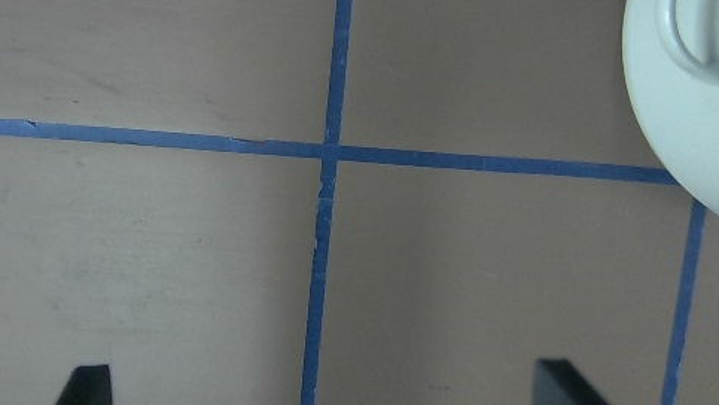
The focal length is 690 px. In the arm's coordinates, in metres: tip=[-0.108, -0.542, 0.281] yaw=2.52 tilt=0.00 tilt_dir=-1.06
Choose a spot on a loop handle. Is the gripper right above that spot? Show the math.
Loop handle: at (700, 32)
Spot straight below the gripper: (284, 174)
Error right in the picture: about 0.192 m
Error up in the picture: about 0.084 m
Picture right, in the arm's axes = (cos(yaw), sin(yaw)) = (cos(2.52), sin(2.52)) = (-0.813, 0.582)
Picture up, in the arm's axes = (-sin(yaw), cos(yaw)) = (-0.582, -0.813)
Move = error right * picture right + error up * picture up = 0.192 * (-0.813, 0.582) + 0.084 * (-0.582, -0.813) = (-0.205, 0.043) m
New position = tip + move = (-0.108, -0.542) + (-0.205, 0.043) = (-0.313, -0.499) m
Length of the move = sqrt((-0.205)^2 + 0.043^2) = 0.209 m
Lined up (within 0.02 m)? 0.209 >= 0.02, so no
